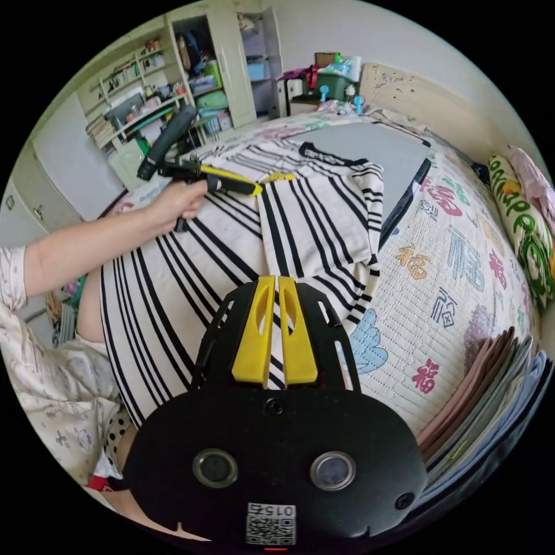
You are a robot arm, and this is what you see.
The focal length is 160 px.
How much further from the camera does pixel column 255, row 205 appear to be than pixel column 375, row 341?
Answer: 12.7 centimetres.
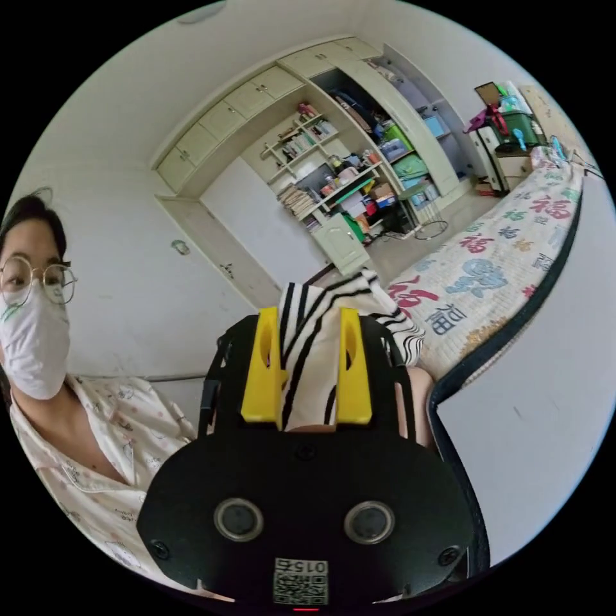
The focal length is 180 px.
How much further from the camera does pixel column 237, row 180 appear to be than pixel column 414, row 180?
Answer: 68.0 centimetres.
